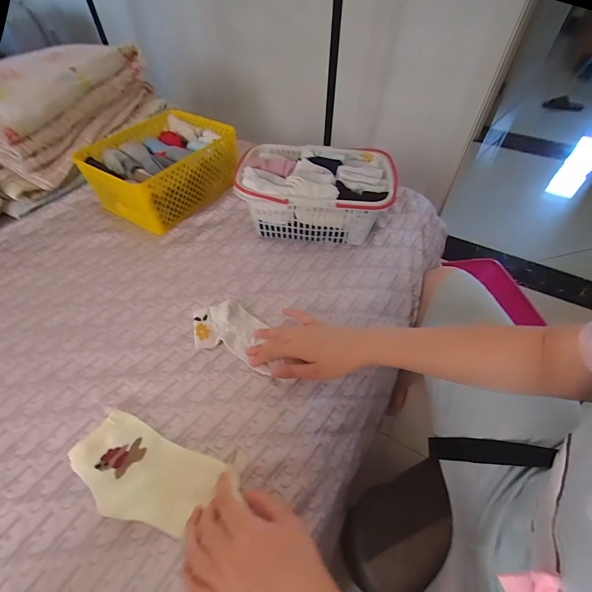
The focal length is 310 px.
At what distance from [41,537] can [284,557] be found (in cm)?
25.5

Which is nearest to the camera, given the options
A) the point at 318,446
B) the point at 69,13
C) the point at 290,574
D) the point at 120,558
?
the point at 290,574

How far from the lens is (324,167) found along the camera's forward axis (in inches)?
21.60

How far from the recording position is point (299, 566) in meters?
0.28

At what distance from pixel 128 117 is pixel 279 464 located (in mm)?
887

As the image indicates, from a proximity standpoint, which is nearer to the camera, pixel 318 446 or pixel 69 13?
pixel 318 446

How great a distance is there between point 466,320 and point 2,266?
0.84 m

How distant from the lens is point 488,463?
41.0 centimetres

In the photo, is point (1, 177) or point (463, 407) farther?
point (1, 177)

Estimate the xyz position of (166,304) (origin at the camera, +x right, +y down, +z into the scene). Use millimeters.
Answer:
(-212, 14, 502)

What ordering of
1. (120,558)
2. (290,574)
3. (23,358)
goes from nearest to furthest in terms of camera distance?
(290,574), (120,558), (23,358)

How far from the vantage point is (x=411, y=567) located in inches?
16.75

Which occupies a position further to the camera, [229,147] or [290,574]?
[229,147]

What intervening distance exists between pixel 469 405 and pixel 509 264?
0.95 meters

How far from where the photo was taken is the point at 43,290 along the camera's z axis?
1.710 feet

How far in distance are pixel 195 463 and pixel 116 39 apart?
1785 mm

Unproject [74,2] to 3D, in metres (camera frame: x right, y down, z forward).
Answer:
(-0.877, -1.164, 1.212)

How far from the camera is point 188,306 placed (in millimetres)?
498

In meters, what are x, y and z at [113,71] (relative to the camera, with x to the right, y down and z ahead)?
(-0.457, -0.564, 0.767)

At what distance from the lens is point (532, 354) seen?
0.34 meters

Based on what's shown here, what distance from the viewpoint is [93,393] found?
40.9 centimetres

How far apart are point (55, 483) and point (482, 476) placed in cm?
52.7

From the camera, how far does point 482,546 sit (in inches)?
13.70
